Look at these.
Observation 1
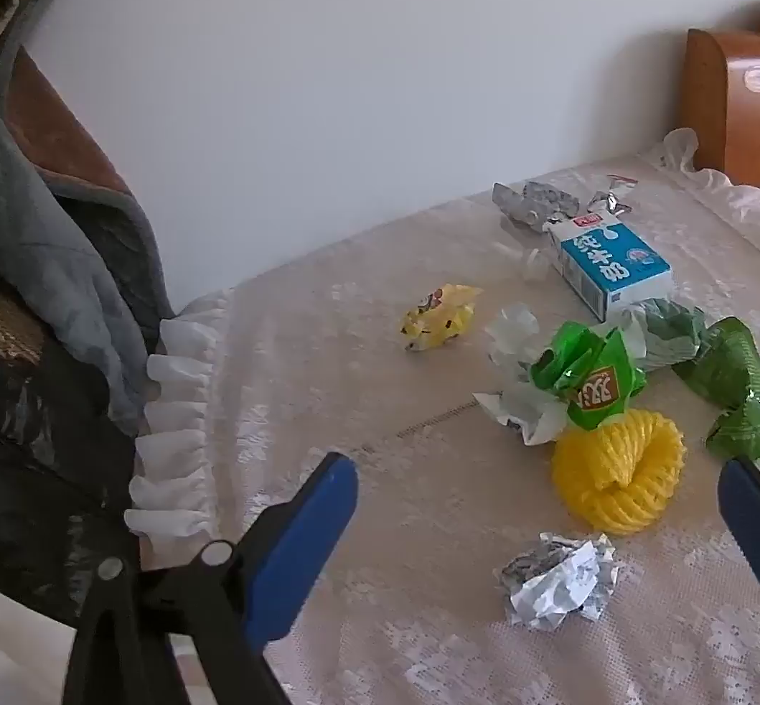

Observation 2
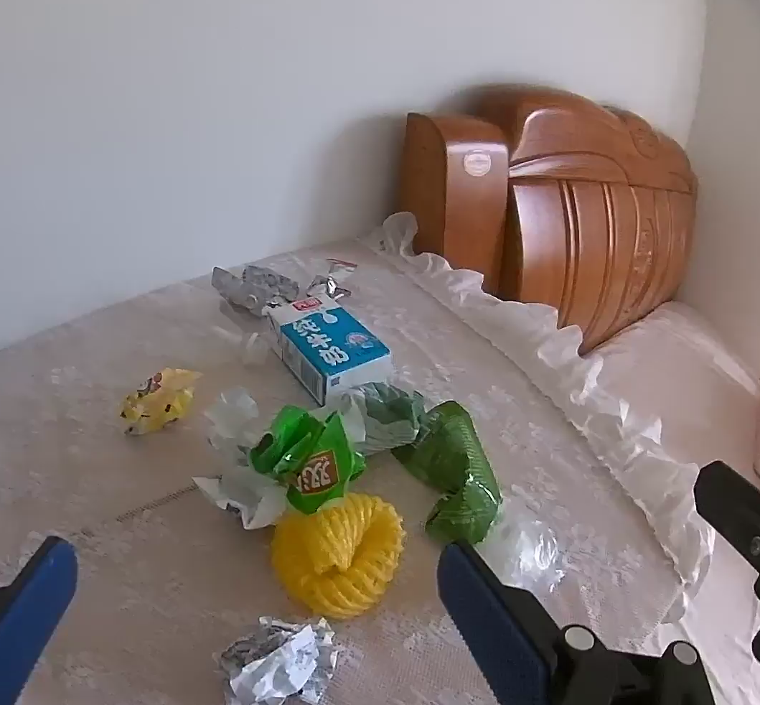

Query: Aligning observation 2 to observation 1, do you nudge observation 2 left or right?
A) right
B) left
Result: A) right
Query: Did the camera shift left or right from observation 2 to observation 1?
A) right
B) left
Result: B) left
